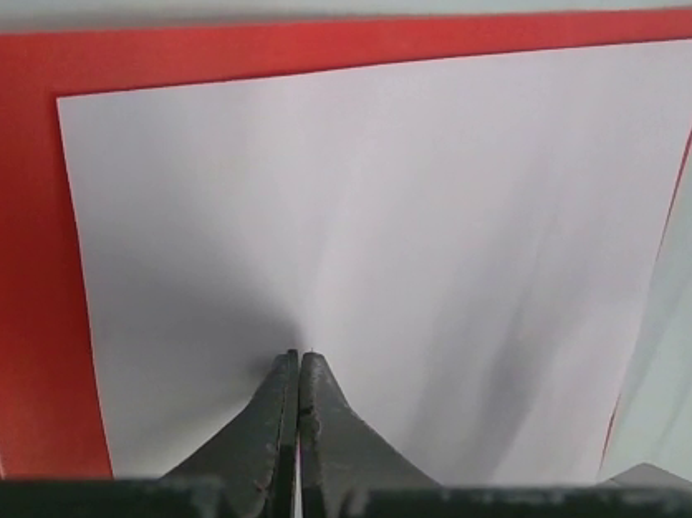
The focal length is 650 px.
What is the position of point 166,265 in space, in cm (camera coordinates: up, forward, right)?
(-0.1, 11.9, -3.4)

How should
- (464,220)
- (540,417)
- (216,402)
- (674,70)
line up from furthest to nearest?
(540,417), (674,70), (464,220), (216,402)

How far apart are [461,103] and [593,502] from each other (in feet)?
0.431

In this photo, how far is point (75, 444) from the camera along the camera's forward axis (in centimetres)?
11.9

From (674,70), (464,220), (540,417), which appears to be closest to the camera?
(464,220)

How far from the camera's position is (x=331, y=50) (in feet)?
0.415

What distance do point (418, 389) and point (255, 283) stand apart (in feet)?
0.248

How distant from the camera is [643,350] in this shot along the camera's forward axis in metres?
0.283

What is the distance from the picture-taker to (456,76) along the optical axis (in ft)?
0.496

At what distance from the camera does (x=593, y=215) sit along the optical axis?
0.702 ft

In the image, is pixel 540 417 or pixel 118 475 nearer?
pixel 118 475

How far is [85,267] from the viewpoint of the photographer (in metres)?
0.109

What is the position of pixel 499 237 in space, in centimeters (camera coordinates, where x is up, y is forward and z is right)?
(0.6, 18.7, 4.3)

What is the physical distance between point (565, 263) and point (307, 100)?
0.404 ft

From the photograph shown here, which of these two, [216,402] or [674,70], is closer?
[216,402]

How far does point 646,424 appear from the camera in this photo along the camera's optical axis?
1.051 ft

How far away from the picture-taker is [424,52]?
0.142 metres

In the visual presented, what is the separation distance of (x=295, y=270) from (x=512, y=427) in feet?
0.440

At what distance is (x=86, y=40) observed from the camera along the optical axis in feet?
0.319

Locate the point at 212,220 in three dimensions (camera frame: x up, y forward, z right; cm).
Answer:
(0.7, 12.2, -2.5)

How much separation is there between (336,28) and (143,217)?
5.2 cm

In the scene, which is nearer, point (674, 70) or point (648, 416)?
point (674, 70)
